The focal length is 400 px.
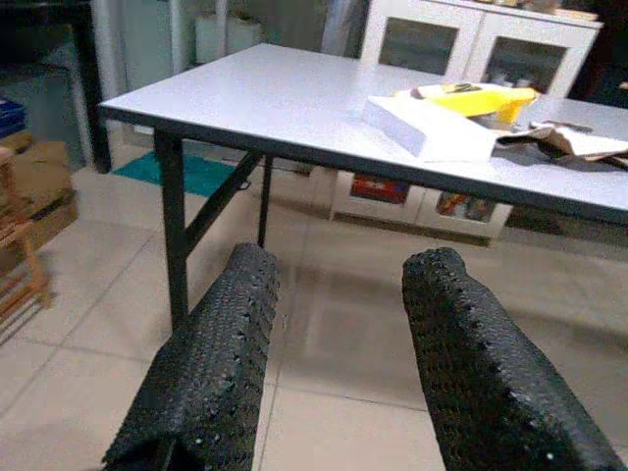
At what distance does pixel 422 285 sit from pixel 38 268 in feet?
3.912

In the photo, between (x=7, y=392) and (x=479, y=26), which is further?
(x=479, y=26)

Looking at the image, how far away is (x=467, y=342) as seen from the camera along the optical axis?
68 millimetres

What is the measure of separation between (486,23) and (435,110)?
997 mm

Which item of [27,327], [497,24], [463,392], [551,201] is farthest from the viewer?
[497,24]

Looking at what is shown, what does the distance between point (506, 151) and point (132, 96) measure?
1.649 ft

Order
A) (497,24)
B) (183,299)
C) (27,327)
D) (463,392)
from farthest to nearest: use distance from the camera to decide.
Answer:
(497,24) > (27,327) > (183,299) > (463,392)

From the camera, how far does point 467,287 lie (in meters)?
0.080

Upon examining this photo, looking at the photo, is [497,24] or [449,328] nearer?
[449,328]

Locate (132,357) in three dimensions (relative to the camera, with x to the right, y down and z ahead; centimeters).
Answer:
(-45.6, 31.7, 99.2)

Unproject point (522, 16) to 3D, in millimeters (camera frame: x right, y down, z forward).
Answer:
(667, -691, 1266)

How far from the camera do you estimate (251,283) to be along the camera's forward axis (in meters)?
0.080

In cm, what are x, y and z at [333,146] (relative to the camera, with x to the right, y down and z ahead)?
(2.1, -9.7, 45.6)

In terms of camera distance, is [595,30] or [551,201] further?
[595,30]

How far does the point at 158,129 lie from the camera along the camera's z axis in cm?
48.1

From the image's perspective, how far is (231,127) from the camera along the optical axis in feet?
1.510

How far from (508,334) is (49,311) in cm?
128.0

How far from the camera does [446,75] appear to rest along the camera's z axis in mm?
1393

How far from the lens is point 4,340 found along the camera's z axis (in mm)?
985

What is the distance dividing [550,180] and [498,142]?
7.8cm

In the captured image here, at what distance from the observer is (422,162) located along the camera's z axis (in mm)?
457

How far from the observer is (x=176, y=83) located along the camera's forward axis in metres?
0.587

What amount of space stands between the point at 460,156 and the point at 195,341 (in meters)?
0.472
